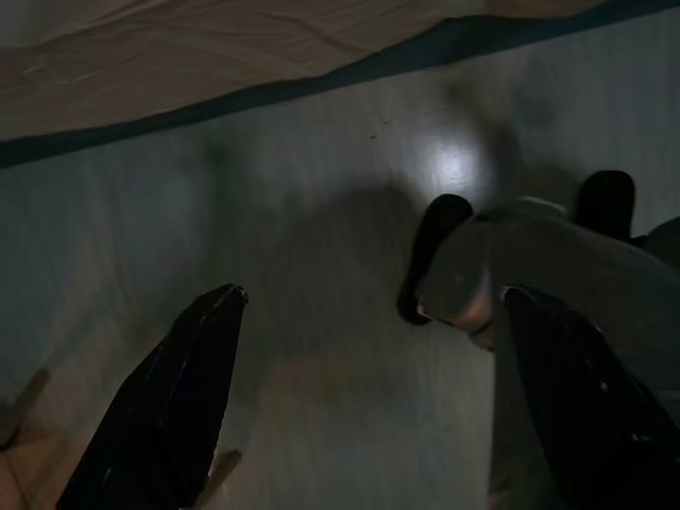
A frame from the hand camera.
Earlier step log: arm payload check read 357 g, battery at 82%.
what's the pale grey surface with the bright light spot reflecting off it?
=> the floor
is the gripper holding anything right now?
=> No, there's nothing between the two black fingers.
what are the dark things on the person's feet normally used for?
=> They're footwear, worn to protect the feet when walking.
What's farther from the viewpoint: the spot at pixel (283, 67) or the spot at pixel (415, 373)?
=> The spot at pixel (415, 373).
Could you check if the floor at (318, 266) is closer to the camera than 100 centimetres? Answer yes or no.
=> Yes.
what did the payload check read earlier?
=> 357 g
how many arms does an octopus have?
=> An octopus has eight arms.
